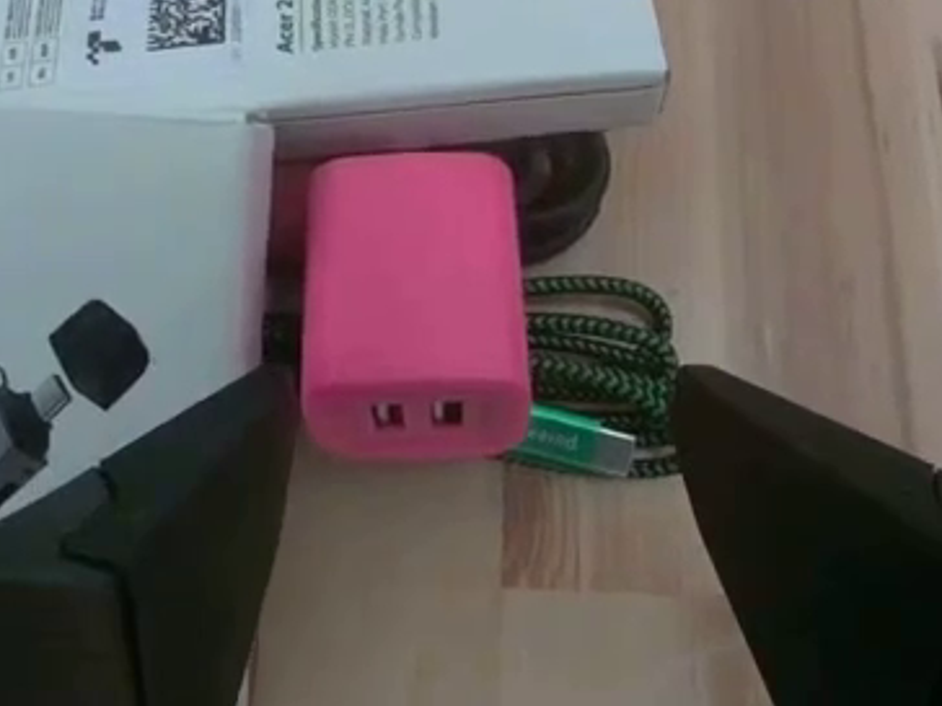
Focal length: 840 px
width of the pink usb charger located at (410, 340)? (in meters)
0.032 m.
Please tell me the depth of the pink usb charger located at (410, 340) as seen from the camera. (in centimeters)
11.4 cm.
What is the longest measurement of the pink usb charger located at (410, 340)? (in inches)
1.9 in.
